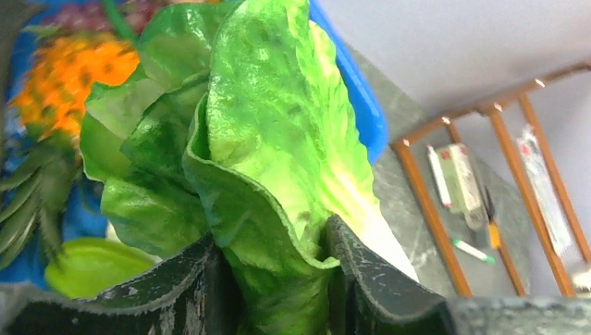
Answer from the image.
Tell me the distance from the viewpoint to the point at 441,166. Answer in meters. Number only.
0.663

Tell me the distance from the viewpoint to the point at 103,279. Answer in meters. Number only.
0.299

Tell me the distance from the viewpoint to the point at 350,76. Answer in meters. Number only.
0.424

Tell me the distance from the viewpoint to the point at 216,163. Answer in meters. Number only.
0.107

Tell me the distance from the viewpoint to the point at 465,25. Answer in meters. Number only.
0.568

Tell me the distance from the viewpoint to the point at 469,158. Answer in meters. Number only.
0.686

